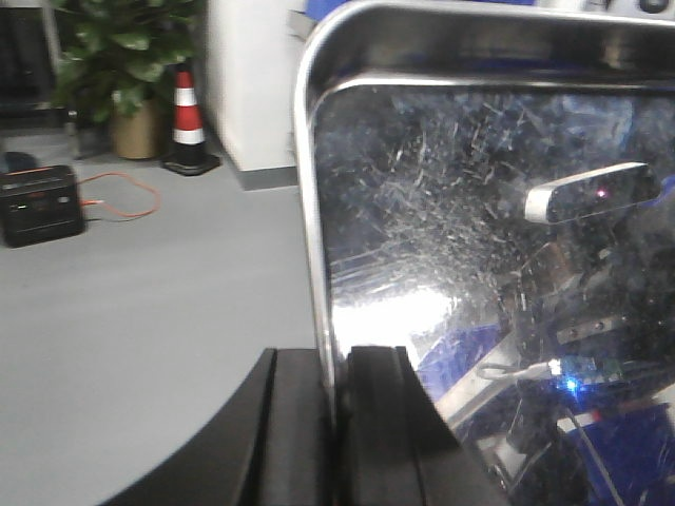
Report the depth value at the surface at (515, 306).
Roughly 19.8 centimeters from the viewpoint.
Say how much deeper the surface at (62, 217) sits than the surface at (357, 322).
Just about 198.0 centimeters.
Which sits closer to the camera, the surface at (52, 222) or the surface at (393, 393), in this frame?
The surface at (393, 393), by the look of it.
